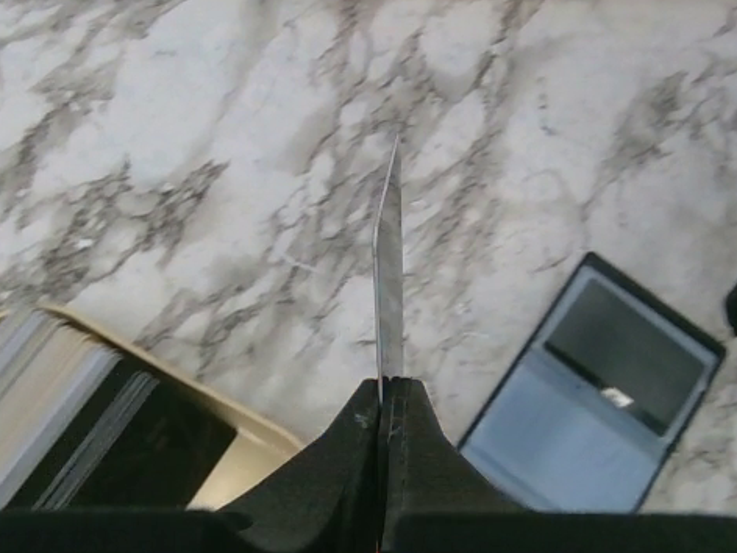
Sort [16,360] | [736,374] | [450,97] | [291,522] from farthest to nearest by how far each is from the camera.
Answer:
1. [450,97]
2. [736,374]
3. [16,360]
4. [291,522]

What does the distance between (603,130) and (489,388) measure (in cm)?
18.6

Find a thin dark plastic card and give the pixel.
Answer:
(388, 263)

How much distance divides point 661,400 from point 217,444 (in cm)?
24.4

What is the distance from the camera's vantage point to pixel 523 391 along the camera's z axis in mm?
369

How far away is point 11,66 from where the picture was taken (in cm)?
42.3

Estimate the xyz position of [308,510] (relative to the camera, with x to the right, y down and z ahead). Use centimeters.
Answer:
(-0.7, 2.7, 7.8)

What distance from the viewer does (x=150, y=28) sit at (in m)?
0.436

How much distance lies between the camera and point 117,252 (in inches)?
15.42

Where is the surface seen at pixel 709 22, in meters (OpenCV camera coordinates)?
(0.238, -0.177, 0.459)

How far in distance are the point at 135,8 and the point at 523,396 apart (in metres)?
0.335

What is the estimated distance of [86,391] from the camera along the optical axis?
1.028 ft

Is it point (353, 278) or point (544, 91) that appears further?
point (544, 91)

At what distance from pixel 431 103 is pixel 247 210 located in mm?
133

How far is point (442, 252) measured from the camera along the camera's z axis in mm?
400

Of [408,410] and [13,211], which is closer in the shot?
[408,410]

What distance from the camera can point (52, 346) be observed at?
320mm

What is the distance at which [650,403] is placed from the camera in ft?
1.205
